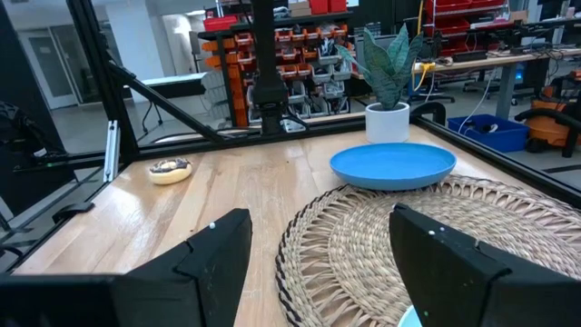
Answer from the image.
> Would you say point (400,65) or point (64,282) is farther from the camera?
Point (400,65) is the farther one.
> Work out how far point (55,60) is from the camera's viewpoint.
It's 415.7 centimetres away.
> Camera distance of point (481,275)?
It's 6.1 centimetres away.
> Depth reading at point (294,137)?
75.7 centimetres, roughly.
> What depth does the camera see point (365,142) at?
Estimated at 68.2 centimetres.
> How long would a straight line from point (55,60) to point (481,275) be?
It comes to 554.3 centimetres.
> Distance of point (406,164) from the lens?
Roughly 50.7 centimetres from the viewpoint.
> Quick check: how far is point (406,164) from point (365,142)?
About 18.6 centimetres apart.
